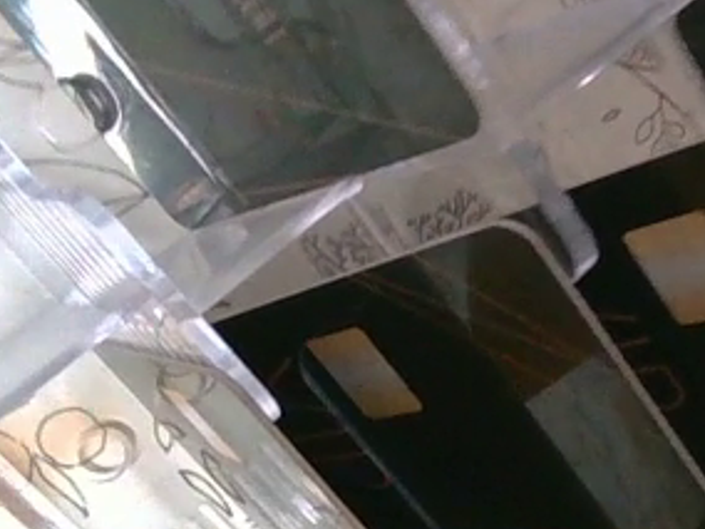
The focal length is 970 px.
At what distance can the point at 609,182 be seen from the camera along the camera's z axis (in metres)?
0.079

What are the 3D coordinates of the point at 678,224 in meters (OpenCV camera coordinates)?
(0.027, -0.003, 0.078)

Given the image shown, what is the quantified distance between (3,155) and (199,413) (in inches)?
1.67

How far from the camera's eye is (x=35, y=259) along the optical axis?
0.131 meters

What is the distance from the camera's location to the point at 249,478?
0.143 m

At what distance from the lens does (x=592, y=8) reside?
74 millimetres

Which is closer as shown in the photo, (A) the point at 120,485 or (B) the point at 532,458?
(B) the point at 532,458

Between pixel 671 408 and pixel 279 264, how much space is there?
0.040 metres

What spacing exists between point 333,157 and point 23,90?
0.208 feet

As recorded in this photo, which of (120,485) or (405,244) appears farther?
(120,485)

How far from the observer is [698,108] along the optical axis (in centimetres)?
7.5

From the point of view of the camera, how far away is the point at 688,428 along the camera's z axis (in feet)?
0.300

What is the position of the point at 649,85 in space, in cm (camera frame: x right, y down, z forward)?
(2.4, -1.5, 7.6)

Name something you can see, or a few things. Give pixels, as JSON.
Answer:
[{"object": "clear plastic stand", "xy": [70, 294]}]

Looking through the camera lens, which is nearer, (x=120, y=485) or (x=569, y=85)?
(x=569, y=85)

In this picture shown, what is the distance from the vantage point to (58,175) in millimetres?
131

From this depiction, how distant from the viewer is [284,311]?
0.313 ft
